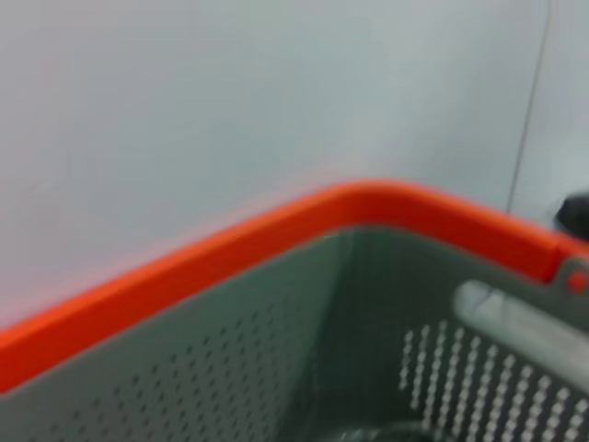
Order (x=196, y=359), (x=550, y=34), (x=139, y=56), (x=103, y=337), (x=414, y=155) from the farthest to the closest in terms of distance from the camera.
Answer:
(x=550, y=34) → (x=414, y=155) → (x=196, y=359) → (x=103, y=337) → (x=139, y=56)

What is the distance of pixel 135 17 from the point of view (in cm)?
21.0

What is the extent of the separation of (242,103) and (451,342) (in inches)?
7.25

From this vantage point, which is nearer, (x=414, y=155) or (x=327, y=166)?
(x=327, y=166)

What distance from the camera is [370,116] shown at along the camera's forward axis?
320mm

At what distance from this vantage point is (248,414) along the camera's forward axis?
34.3 centimetres

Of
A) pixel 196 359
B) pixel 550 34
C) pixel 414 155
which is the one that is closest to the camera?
pixel 196 359

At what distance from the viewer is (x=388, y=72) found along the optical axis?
0.314 meters

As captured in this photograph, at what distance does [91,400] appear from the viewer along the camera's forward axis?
0.262 m

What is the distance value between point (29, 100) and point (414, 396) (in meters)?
0.286

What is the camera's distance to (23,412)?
9.51 inches

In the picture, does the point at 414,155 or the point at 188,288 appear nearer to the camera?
the point at 188,288

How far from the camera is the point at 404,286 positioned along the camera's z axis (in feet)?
1.098

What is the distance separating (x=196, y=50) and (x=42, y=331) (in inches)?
5.20

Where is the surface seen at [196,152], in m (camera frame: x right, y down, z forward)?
(-0.042, -0.033, 0.253)

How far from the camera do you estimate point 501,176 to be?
1.478 feet

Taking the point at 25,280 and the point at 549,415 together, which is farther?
the point at 549,415

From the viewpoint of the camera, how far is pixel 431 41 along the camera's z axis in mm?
327

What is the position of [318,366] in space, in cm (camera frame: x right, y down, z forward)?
(1.9, 9.2, 36.5)

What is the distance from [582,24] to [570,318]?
0.926ft

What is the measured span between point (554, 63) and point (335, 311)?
0.265 meters

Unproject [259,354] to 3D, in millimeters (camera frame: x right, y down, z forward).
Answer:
(-17, 76, 326)
